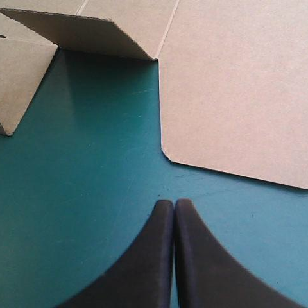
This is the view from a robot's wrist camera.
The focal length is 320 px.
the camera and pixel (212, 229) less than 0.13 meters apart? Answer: no
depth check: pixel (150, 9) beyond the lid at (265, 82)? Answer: yes
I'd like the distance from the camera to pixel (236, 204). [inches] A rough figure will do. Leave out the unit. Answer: 9
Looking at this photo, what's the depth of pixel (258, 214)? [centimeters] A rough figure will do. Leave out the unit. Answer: 22
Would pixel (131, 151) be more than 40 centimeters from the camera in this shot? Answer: no
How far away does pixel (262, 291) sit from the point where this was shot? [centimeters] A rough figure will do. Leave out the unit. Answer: 7
